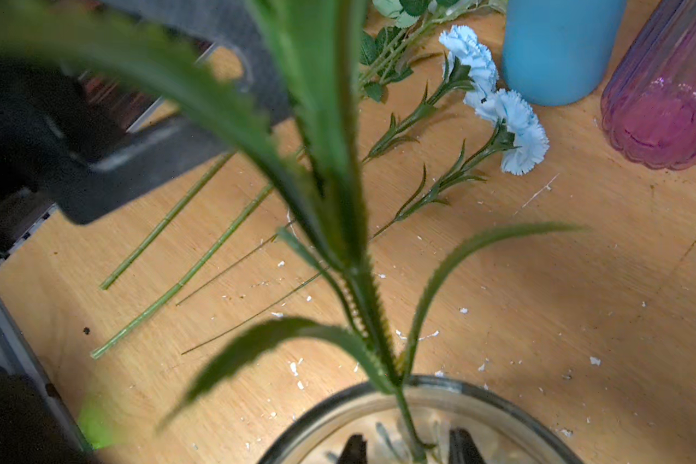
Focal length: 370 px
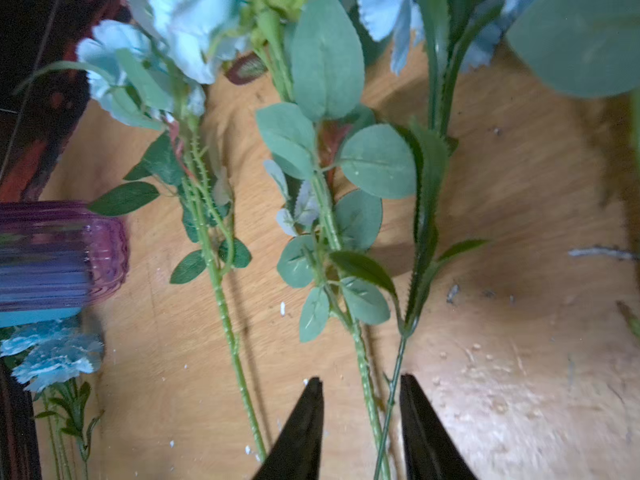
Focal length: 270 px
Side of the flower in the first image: right.
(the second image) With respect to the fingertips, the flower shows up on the left side of the frame.
